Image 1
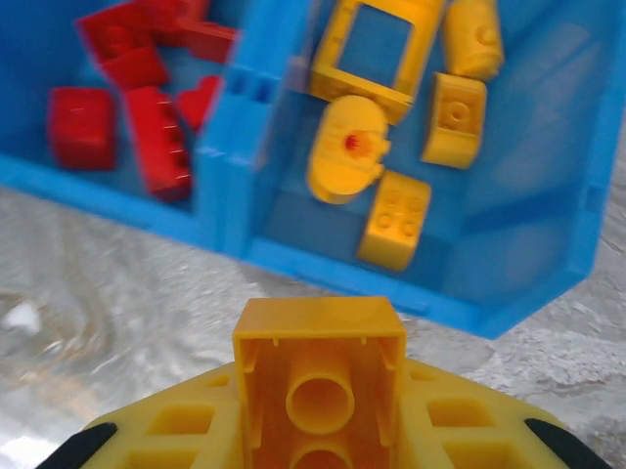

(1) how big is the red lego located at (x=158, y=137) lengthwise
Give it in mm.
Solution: About 70 mm.
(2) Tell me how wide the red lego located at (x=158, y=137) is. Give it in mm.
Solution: About 28 mm.
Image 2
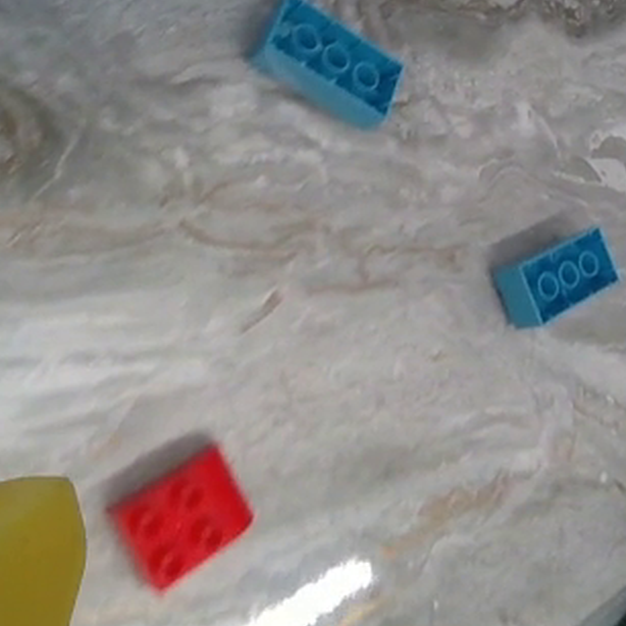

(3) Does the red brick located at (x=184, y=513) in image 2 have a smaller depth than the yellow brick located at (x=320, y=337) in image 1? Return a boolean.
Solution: False
